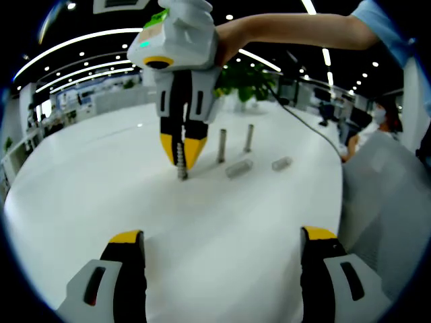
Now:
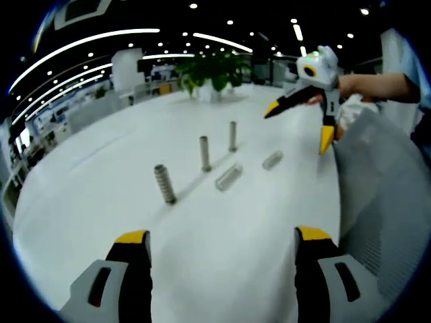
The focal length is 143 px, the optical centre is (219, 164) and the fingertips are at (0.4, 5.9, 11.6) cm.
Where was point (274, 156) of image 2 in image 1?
[284, 160]
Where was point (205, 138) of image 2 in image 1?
[224, 131]
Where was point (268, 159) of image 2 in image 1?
[278, 161]
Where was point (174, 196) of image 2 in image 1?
[186, 173]
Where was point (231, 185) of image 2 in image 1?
[240, 176]
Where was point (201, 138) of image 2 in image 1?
[220, 130]
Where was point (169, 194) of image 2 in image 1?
[183, 170]
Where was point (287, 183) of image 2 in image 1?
[292, 184]
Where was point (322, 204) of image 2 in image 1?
[324, 209]
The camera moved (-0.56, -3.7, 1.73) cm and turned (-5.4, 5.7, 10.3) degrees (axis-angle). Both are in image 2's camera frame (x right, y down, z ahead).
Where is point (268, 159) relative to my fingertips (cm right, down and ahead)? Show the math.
In image 1: (278, 161)
Lens distortion: small
Corrected for the turn = (278, 161) rotated by (5.4, -5.7, -10.3) degrees = (260, 139)
Parallax in y = 139 − 159 = -20 px
Pixels from centre = 139 − 164 = -25 px
Depth = (focal length × move down − pixels from centre × move ahead) ÷ parallax = (143 × (-3.7) − (-25) × 1.73) ÷ (-20) = (-529.1 − (-43.25)) ÷ (-20) = -485.85 ÷ (-20) = 24.3 cm
Right of the camera ≈ 8.6 cm
Down from the camera ≈ -1.0 cm
Offset = (right, down, depth) − fingertips = (8.6, -1.0, 24.3) − (0.4, 5.9, 11.6) = (8.2, -6.9, 12.7) cm
Would closing now pinch that exact spot? no
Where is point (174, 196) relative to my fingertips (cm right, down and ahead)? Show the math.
In image 1: (186, 173)
Lens distortion: small
Corrected for the turn = (186, 173) rotated by (5.4, -5.7, -10.3) degrees = (172, 167)
Parallax in y = 167 − 196 = -29 px
Pixels from centre = 167 − 164 = 3 px
Depth = (focal length × move down − pixels from centre × move ahead) ÷ parallax = (143 × (-3.7) − 3 × 1.73) ÷ (-29) = (-529.1 − 5.19) ÷ (-29) = -534.29 ÷ (-29) = 18.4 cm
Right of the camera ≈ -6.2 cm
Down from the camera ≈ 4.4 cm
Offset = (right, down, depth) − fingertips = (-6.2, 4.4, 18.4) − (0.4, 5.9, 11.6) = (-6.6, -1.5, 6.8) cm
Would closing now pinch that exact spot? no
